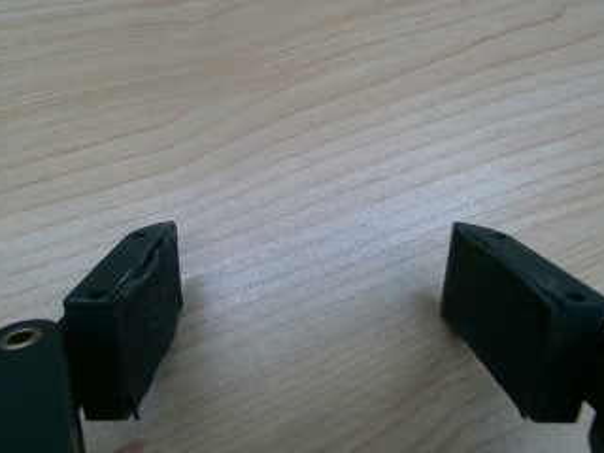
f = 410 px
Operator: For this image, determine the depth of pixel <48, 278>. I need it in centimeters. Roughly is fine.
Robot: 10 cm
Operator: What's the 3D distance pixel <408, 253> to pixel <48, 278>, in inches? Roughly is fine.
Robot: 4 in
